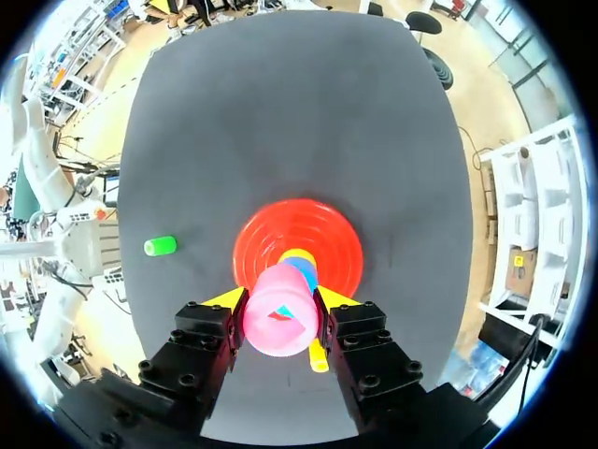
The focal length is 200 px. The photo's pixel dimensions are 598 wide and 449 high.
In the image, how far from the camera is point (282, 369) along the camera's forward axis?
0.26 meters

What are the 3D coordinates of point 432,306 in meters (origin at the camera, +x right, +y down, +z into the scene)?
(0.235, 0.143, 0.234)

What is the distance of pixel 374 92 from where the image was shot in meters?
0.25

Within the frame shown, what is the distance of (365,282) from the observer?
0.819 ft

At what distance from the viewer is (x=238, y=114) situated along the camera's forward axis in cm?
27.4

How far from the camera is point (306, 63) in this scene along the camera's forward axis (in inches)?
10.40

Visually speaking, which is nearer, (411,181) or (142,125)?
(411,181)

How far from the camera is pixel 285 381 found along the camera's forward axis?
0.26 metres

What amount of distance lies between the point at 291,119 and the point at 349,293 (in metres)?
0.25

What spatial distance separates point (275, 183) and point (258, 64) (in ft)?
0.77

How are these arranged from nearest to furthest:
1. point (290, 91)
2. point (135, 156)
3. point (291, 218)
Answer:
point (291, 218) < point (290, 91) < point (135, 156)

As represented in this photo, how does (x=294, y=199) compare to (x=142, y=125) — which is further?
(x=142, y=125)

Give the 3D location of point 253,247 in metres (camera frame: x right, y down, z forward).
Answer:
(-0.043, 0.036, 0.243)

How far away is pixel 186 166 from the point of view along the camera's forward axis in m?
0.28

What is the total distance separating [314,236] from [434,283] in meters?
0.21

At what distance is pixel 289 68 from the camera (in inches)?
10.52

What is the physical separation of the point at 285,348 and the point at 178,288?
27.4 centimetres
